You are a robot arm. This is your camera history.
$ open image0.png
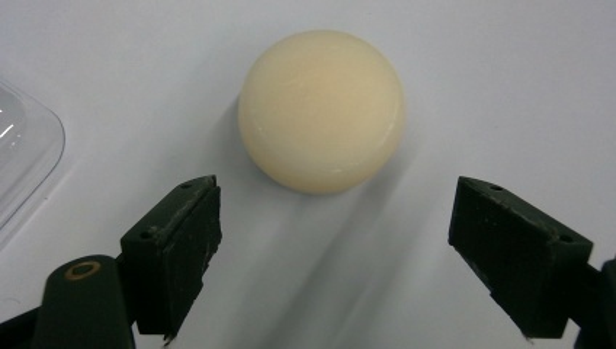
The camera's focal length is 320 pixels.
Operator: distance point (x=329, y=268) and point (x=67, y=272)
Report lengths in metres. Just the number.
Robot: 0.101
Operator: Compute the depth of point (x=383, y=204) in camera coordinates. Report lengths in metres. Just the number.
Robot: 0.149
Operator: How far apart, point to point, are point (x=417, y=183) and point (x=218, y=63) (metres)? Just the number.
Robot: 0.117
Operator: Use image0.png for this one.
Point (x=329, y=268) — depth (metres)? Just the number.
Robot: 0.143
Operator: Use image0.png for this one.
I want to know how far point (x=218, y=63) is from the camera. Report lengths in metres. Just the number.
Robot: 0.163
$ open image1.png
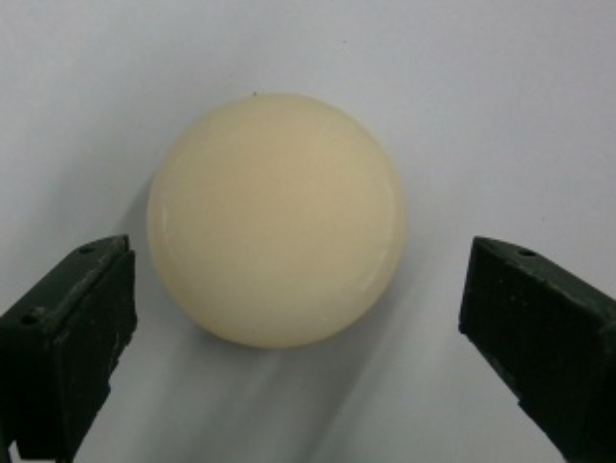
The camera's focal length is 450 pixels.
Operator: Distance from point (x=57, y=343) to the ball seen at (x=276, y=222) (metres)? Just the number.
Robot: 0.060
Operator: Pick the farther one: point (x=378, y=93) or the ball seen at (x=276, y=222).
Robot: point (x=378, y=93)
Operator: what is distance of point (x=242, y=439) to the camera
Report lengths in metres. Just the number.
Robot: 0.133
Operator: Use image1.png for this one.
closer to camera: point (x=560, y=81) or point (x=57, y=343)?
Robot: point (x=57, y=343)
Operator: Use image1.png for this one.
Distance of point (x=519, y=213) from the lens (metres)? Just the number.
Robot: 0.154
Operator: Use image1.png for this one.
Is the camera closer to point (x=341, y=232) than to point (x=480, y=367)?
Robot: Yes
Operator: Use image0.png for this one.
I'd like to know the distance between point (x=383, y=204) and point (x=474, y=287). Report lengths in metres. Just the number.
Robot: 0.055
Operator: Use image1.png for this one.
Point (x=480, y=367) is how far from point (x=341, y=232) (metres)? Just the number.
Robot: 0.070
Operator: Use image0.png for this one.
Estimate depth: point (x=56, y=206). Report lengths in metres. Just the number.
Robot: 0.148
